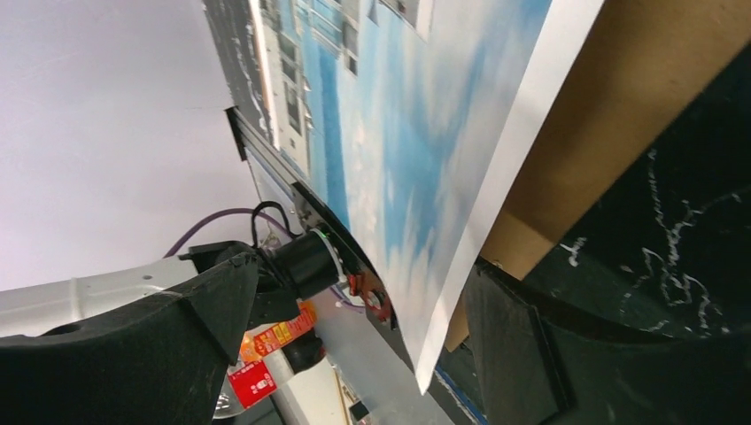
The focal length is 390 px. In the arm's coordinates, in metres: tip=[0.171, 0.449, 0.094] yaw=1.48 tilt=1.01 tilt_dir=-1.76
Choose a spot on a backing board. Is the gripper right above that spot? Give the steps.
Backing board: pixel (620, 133)
Spot straight below the gripper: (477, 201)
Error right in the image ≈ 0.038 m
Error up in the image ≈ 0.054 m
Image right, in the arm's axes = (cos(yaw), sin(yaw)) = (cos(1.48), sin(1.48)) = (0.091, 0.996)
Image up, in the arm's axes = (-sin(yaw), cos(yaw)) = (-0.996, 0.091)
Move = error right * image right + error up * image up = 0.038 * (0.091, 0.996) + 0.054 * (-0.996, 0.091) = (-0.050, 0.043) m
Goal = tip + move = (0.171, 0.449) + (-0.050, 0.043) = (0.121, 0.492) m
Distance to move = sqrt((-0.050)^2 + 0.043^2) = 0.066 m
Lined up (within 0.02 m)? 0.066 >= 0.02, so no
